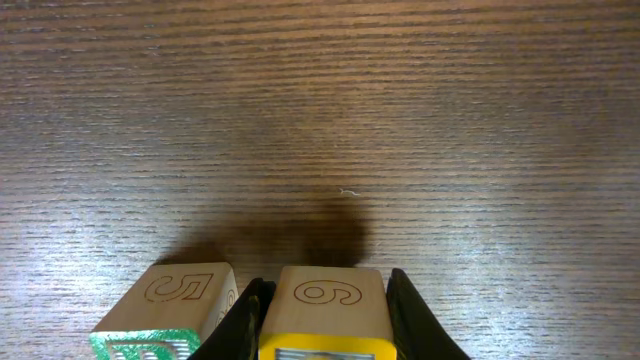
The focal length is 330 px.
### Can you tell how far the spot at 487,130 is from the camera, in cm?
The depth is 9.4 cm.

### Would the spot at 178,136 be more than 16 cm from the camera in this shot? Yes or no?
No

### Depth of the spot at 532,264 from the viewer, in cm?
Looks like 10.7 cm.

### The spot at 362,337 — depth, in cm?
It's about 6.8 cm away.

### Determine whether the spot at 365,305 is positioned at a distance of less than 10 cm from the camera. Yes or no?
Yes

